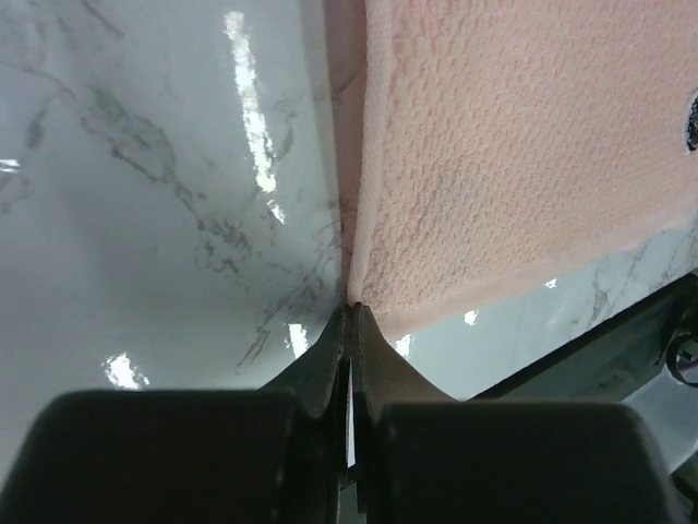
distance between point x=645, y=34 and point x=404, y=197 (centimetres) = 11.3
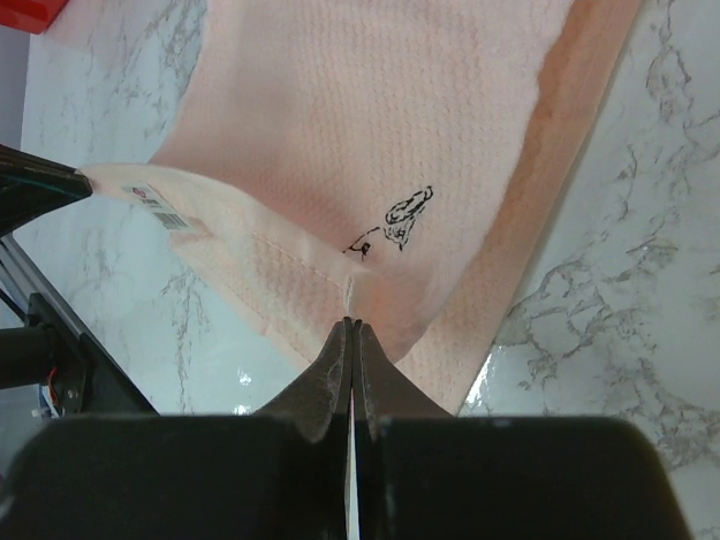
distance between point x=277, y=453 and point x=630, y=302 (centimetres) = 14.7
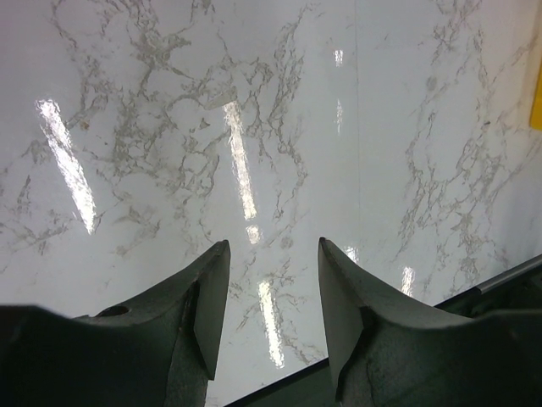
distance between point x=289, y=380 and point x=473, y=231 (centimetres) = 28.4
